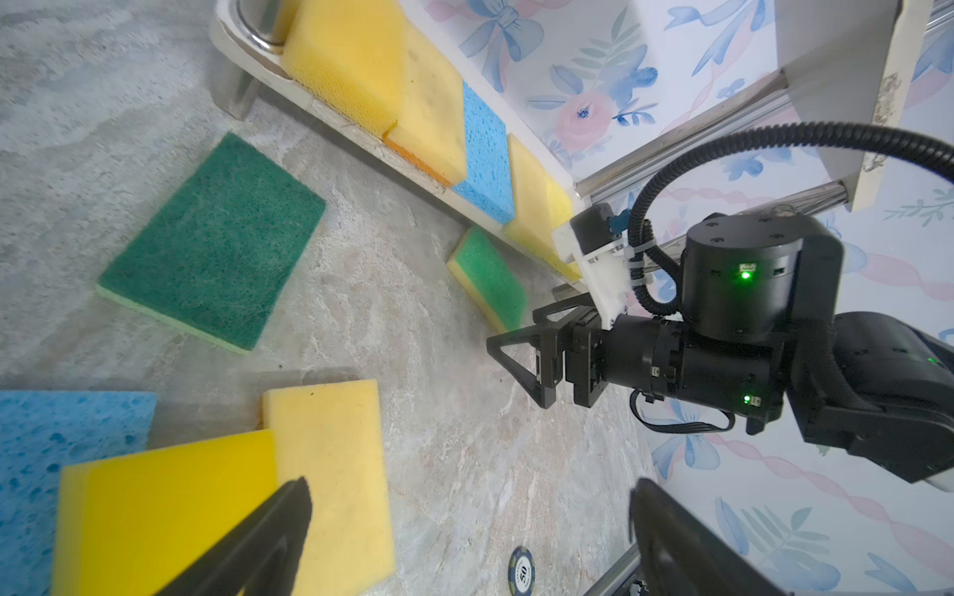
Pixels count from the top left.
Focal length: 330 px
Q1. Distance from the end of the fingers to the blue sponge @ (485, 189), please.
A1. 262 millimetres.

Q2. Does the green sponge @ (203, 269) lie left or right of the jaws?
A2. Left.

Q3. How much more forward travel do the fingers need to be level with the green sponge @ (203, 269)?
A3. 113 millimetres.

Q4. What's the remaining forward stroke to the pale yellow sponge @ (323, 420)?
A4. 96 millimetres.

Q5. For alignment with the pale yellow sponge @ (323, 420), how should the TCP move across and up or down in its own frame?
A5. Left 89 millimetres; down 65 millimetres.

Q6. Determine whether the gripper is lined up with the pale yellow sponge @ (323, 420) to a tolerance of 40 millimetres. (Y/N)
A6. N.

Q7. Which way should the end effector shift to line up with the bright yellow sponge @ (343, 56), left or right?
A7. Left.

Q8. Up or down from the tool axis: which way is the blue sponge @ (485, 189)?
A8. Up.

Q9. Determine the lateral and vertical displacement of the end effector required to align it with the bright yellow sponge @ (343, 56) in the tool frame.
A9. Left 73 millimetres; up 123 millimetres.

